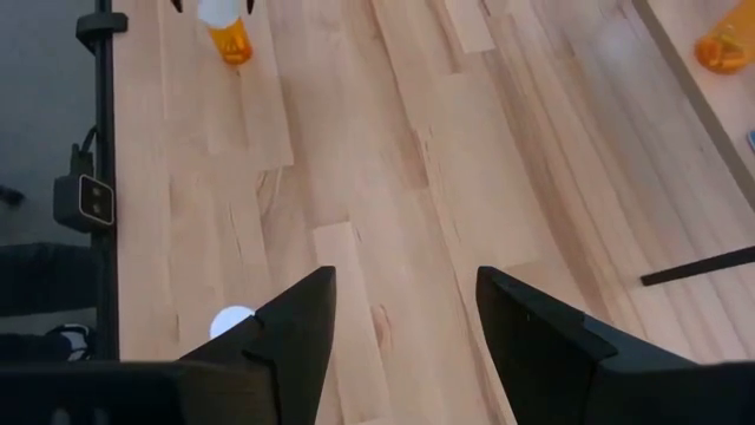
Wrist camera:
- Q: lateral offset of the orange bottle located at [724, 48] from the end effector's fingertips. Answer in a sentence.
- Centering the tool tip on the orange bottle located at [724, 48] calls for a sideways translation of 0.250m to the right.
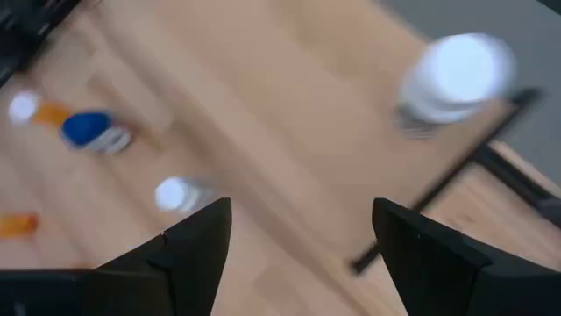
- Q: lateral offset of the white bottle located at [460, 75] from the end effector's fingertips. Answer in a sentence.
- Centering the tool tip on the white bottle located at [460, 75] calls for a sideways translation of 0.096m to the right.
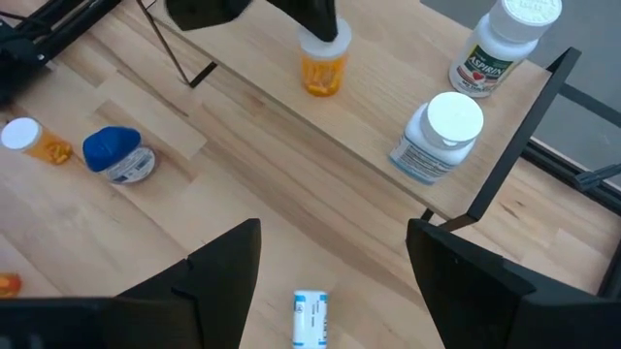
- Q: lateral offset of the white bottle located at [503, 40] from the end effector's fingertips. Answer in a sentence.
- Centering the tool tip on the white bottle located at [503, 40] calls for a sideways translation of 0.145m to the right.
